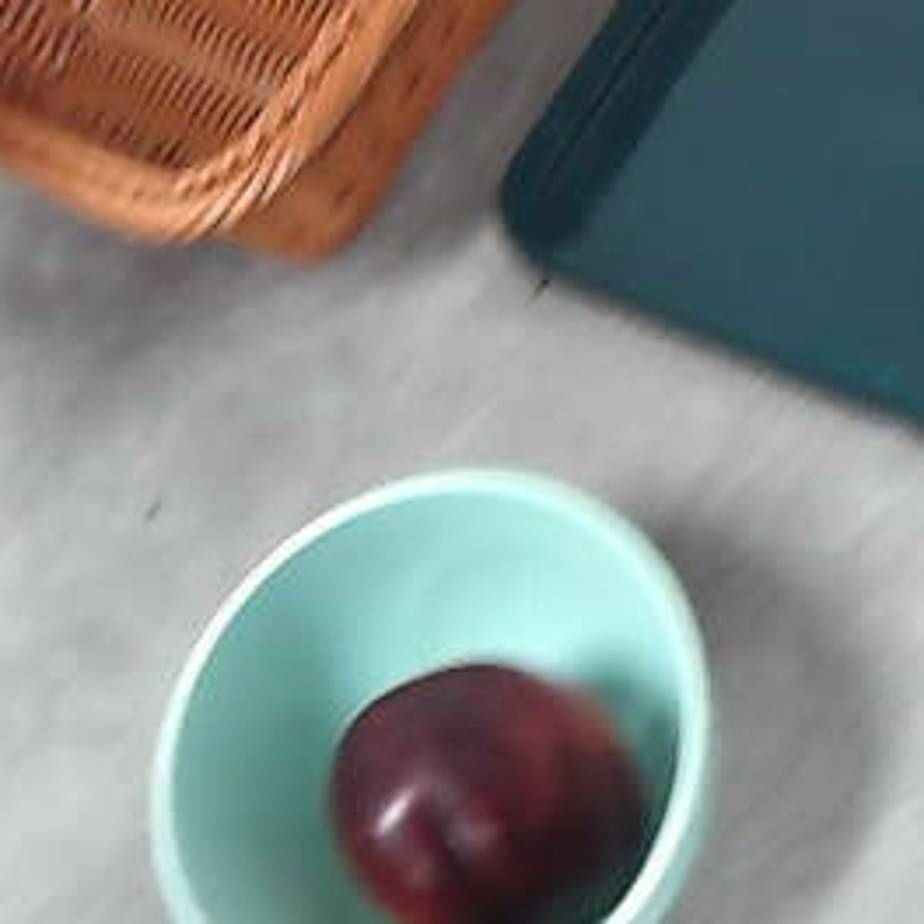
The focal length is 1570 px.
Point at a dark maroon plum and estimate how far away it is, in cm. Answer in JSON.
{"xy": [484, 778], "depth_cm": 30.5}
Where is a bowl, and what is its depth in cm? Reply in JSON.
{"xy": [446, 568], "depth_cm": 35.6}
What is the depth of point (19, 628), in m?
0.434
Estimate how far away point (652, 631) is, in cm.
33.3
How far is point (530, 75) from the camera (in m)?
0.444
